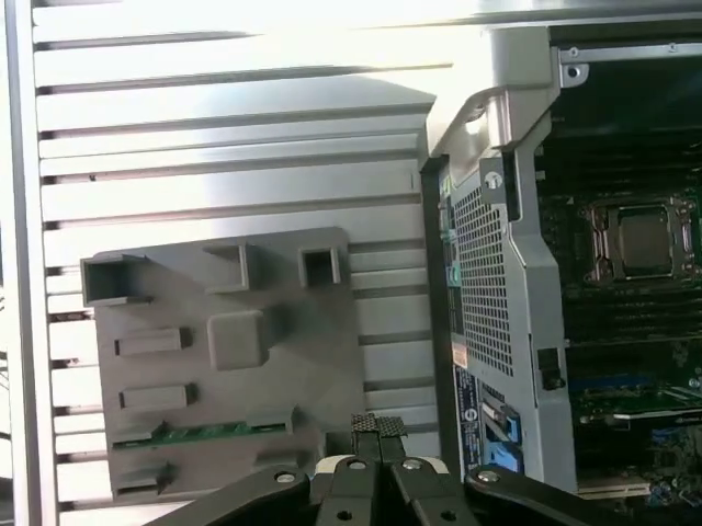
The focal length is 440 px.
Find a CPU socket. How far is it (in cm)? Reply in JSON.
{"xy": [642, 236], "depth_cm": 35.6}
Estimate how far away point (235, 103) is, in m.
0.38
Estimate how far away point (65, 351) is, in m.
0.37
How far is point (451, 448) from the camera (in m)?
0.35
